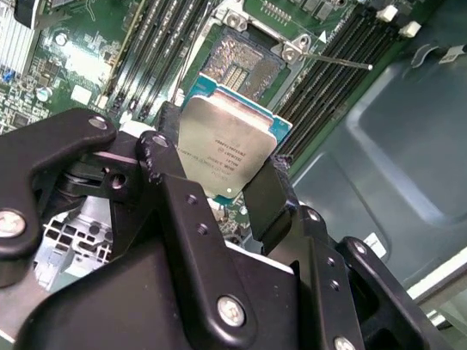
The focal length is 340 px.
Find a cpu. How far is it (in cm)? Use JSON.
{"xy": [228, 149], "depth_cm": 14.7}
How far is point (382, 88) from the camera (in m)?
0.248
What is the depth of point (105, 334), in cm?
5.3
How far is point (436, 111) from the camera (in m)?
0.195
